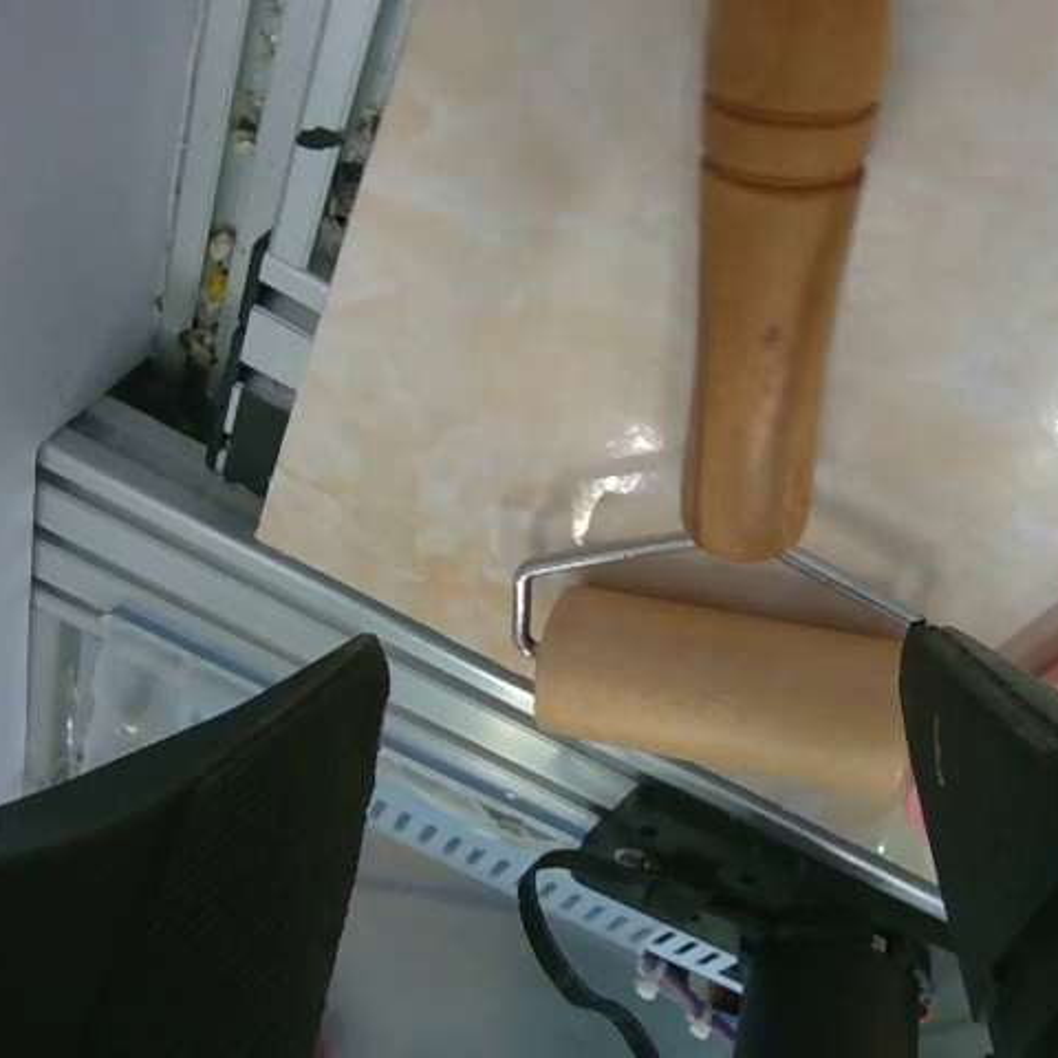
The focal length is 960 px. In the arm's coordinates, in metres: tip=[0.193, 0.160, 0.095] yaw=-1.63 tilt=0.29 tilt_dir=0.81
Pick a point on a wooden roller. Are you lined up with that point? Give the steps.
Wooden roller: pixel (715, 688)
Spot straight below the gripper: (717, 459)
Offset right in the picture ~ 0.002 m
Offset up in the picture ~ -0.068 m
Picture right, in the arm's axes = (cos(yaw), sin(yaw)) = (cos(-1.63), sin(-1.63)) = (-0.059, -0.998)
Picture up, in the arm's axes = (-sin(yaw), cos(yaw)) = (0.998, -0.059)
Move = offset right * picture right + offset up * picture up = 0.002 * (-0.059, -0.998) + (-0.068) * (0.998, -0.059) = (-0.068, 0.002) m
Target = tip + move = (0.193, 0.160) + (-0.068, 0.002) = (0.125, 0.162) m
Distance to move = sqrt((-0.068)**2 + 0.002**2) = 0.068 m
Lined up (within 0.02 m)? 0.068 >= 0.02, so no
